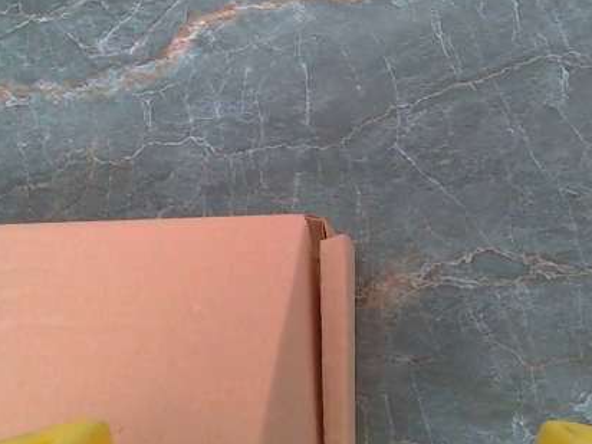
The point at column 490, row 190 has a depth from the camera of 6.5 inches.
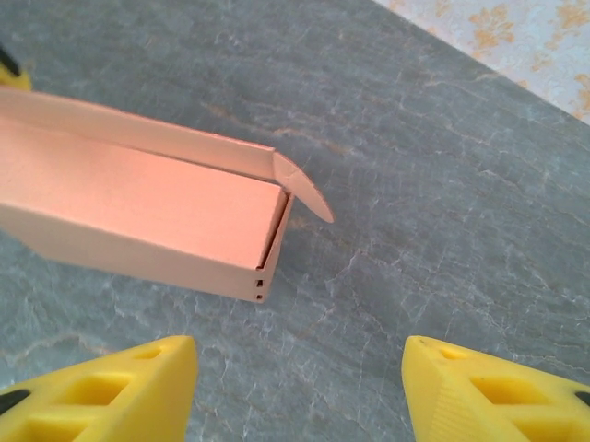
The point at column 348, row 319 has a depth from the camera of 11.3 inches.
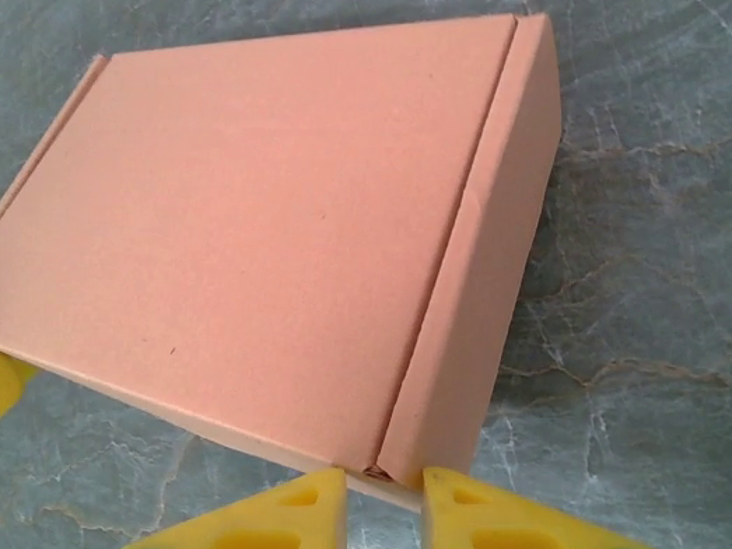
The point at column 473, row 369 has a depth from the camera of 4.4 inches.
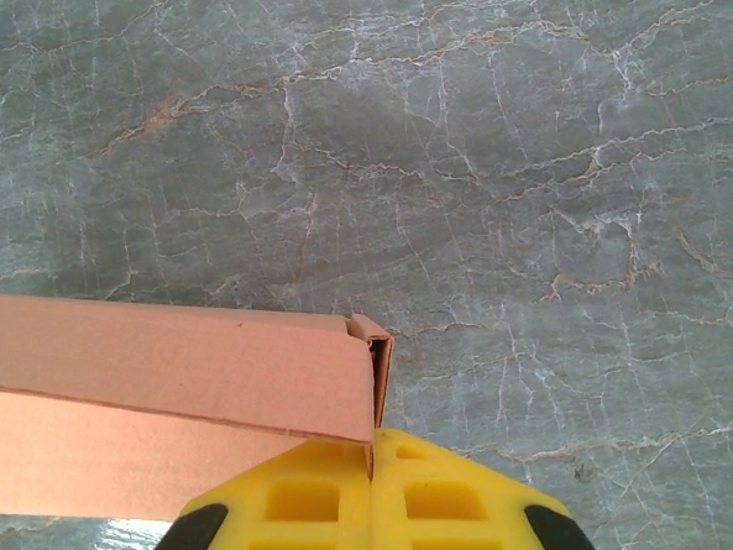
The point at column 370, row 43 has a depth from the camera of 8.6 inches.
